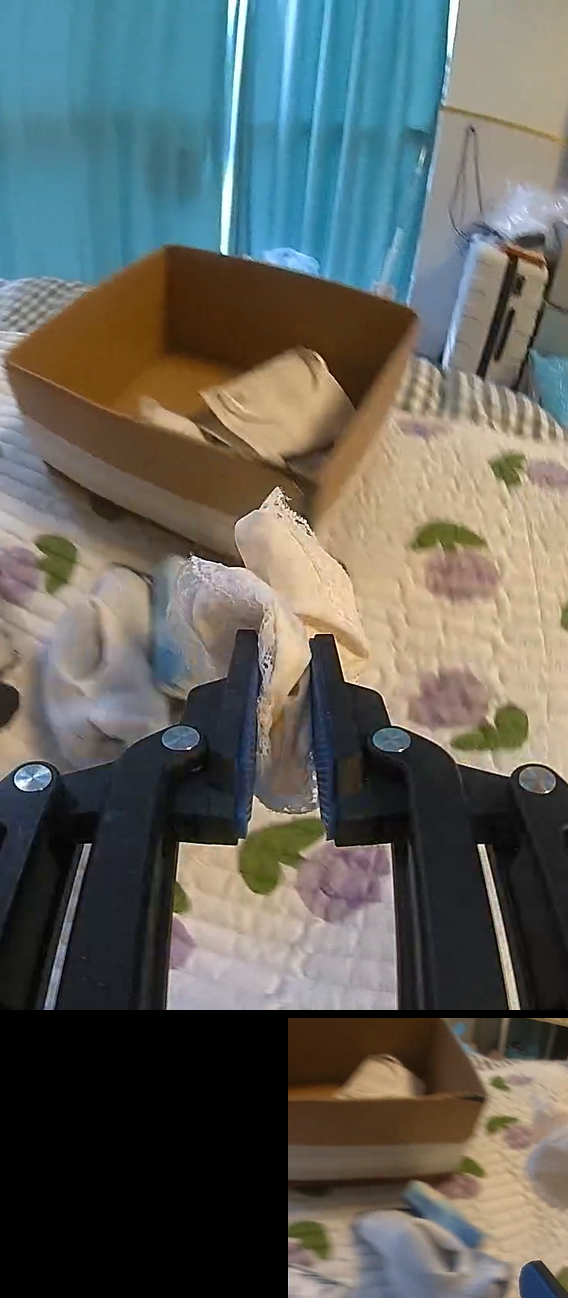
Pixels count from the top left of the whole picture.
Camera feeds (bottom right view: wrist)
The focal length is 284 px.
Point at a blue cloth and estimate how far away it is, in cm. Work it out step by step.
Location: (440, 1212)
Edge pixels: (404, 1188), (483, 1242)
Size in the image = sqrt((483 - 404)^2 + (1242 - 1188)^2) = 96 px
Physical size: about 7.4 cm
Distance from the camera = focal length * physical size / size in the image = 284 * 7.4 / 96 = 21.9 cm
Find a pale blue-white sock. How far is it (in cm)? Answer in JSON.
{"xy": [426, 1277], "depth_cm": 15.6}
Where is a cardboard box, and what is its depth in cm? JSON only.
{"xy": [349, 1123], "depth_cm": 20.4}
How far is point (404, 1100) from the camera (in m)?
0.196
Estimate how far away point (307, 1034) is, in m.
0.304
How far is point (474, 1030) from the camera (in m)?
1.780
